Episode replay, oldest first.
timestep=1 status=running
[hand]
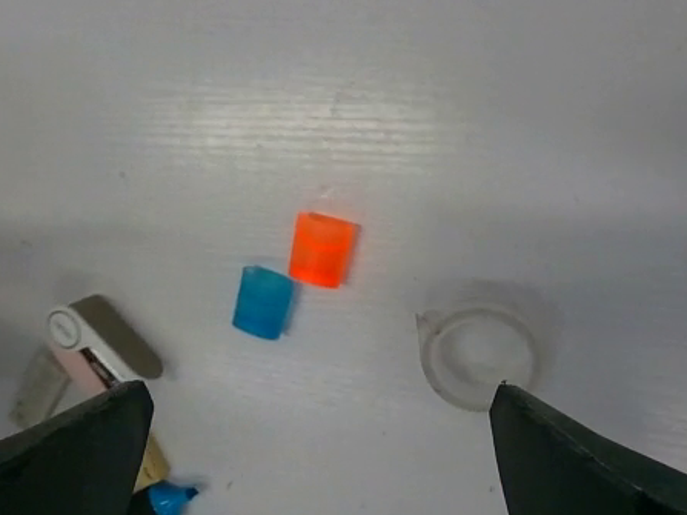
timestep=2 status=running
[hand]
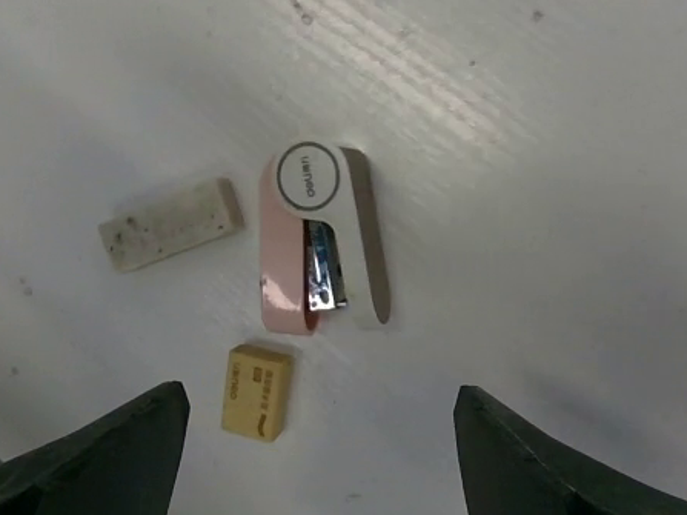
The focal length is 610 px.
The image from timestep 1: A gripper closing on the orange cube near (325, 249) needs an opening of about 3 centimetres.
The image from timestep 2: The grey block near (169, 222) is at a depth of 22 centimetres.
